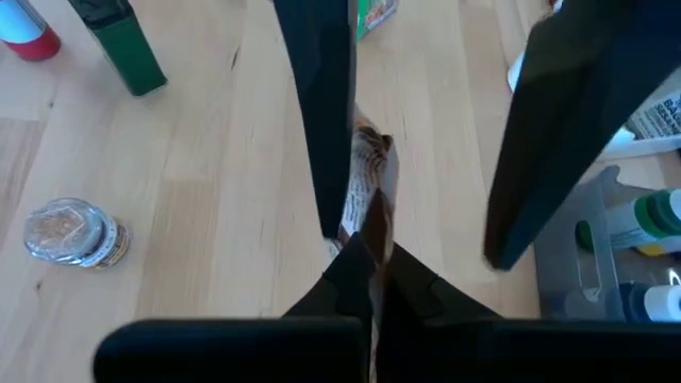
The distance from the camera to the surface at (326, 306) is 62 millimetres.
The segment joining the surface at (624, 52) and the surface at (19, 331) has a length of 334 millimetres.
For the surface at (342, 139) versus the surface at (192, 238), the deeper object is the surface at (192, 238).
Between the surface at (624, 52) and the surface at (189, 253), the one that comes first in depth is the surface at (624, 52).
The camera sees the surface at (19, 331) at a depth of 227 millimetres.
